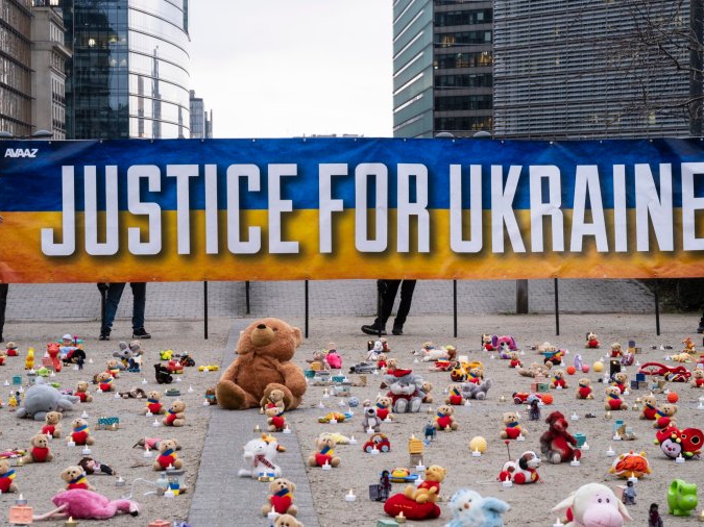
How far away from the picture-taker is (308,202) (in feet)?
49.4

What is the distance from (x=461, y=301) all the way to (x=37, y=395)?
11810mm

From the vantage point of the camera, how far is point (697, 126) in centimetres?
2034

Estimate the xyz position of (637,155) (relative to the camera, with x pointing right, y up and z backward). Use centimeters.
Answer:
(390, 147, -1542)

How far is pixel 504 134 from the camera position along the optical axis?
3394 centimetres

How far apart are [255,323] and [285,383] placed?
609mm

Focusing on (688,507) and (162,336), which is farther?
(162,336)

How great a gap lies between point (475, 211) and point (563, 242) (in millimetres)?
1273

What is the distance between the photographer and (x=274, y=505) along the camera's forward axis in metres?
5.68

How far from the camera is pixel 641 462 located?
677cm

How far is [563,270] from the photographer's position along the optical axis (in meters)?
15.3

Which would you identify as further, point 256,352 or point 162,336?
point 162,336

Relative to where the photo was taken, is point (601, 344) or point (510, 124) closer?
point (601, 344)

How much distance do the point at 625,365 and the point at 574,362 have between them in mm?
628

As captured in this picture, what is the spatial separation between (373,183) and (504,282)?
24.5 ft

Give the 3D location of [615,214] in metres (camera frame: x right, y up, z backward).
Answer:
(3.58, 0.67, -15.31)

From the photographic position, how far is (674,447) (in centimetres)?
731

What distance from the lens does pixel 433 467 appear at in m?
6.19

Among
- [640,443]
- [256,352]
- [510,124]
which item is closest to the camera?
[640,443]

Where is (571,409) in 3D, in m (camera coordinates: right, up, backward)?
(1.86, -1.24, -9.57)

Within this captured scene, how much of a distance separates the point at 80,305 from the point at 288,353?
420 inches

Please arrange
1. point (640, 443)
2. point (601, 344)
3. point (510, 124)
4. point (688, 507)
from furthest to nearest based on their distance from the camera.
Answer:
point (510, 124)
point (601, 344)
point (640, 443)
point (688, 507)

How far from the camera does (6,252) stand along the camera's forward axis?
1476 centimetres
